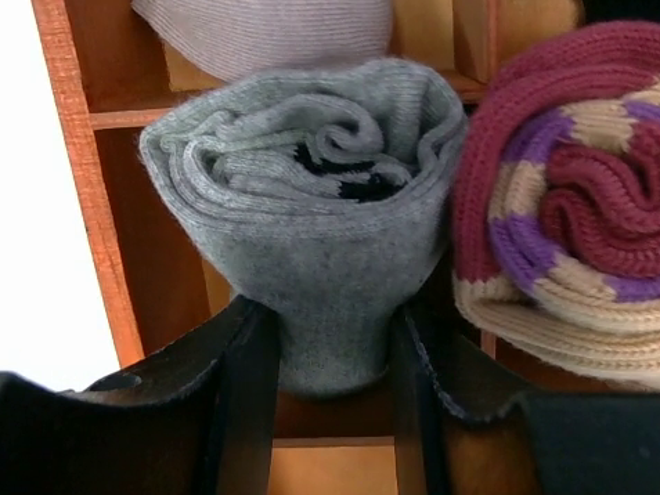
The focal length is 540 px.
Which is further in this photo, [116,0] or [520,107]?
[116,0]

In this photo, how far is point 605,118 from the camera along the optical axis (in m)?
0.082

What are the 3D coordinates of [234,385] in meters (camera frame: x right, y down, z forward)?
(-0.013, 0.019, 0.076)

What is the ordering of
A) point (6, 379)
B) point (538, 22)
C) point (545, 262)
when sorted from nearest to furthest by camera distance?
point (6, 379)
point (545, 262)
point (538, 22)

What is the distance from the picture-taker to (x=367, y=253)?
95 mm

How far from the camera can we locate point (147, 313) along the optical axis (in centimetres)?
13.5

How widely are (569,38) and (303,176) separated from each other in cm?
5.2

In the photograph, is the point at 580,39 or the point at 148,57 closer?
the point at 580,39

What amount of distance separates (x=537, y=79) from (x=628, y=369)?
0.165ft

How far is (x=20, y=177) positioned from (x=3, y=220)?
17 mm

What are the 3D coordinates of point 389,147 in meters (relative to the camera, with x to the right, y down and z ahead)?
(0.011, -0.018, 0.098)

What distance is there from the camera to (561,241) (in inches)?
3.34

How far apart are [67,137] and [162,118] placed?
0.087 feet

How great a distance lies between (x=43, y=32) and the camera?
10.7 centimetres

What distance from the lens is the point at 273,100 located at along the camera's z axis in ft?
0.314

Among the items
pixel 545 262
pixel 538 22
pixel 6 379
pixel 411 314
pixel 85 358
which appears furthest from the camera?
pixel 85 358

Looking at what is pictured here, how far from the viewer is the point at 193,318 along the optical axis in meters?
0.159

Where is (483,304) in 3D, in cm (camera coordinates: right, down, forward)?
(2.9, 1.1, 10.0)

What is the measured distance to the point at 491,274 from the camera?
0.310ft

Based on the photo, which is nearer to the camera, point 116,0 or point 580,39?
point 580,39

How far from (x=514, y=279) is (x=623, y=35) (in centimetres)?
4.6

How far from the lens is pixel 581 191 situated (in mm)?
84

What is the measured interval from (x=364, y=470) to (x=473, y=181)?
6.7 cm
